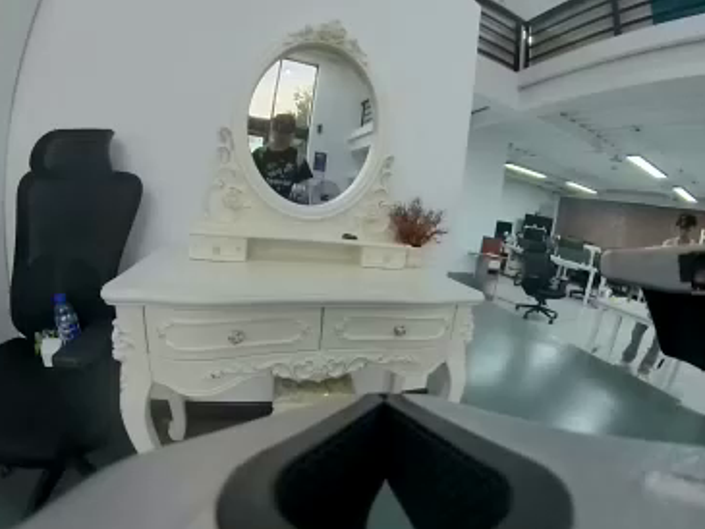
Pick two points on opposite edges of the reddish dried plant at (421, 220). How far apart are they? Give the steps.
Physical size ≈ 20.8 cm
Opposite edges: (394, 230), (443, 213)
Size in pixels = √((443 - 394)² + (230 - 213)²) = 52 px
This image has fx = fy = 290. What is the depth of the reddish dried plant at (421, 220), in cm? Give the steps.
Distance from the camera = focal length · physical size / size in pixels = 290 · 20.8 / 52 = 116.0 cm
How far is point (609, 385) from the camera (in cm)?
189.8
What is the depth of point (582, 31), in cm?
207.0
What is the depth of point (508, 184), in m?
4.90
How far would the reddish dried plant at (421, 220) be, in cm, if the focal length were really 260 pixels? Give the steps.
Distance from the camera = focal length · physical size / size in pixels = 260 · 20.8 / 52 = 104.0 cm
